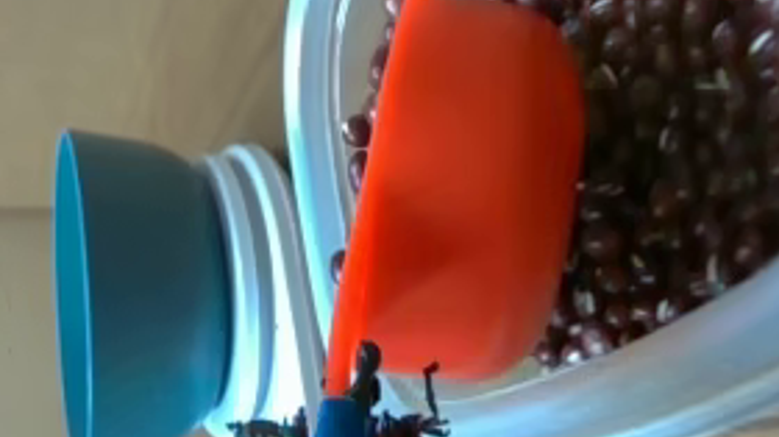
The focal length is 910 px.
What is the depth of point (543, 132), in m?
0.13
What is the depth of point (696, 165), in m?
0.14
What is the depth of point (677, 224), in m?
0.15
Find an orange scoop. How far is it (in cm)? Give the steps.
Pixel: (468, 187)
Opposite edges: (434, 361), (507, 7)
Size in pixels = √((507 − 434)² + (361 − 7)²) = 361 px
Physical size ≈ 5.3 cm
Depth = focal length × physical size ÷ size in pixels = 910 × 5.3 ÷ 361 = 13.4 cm
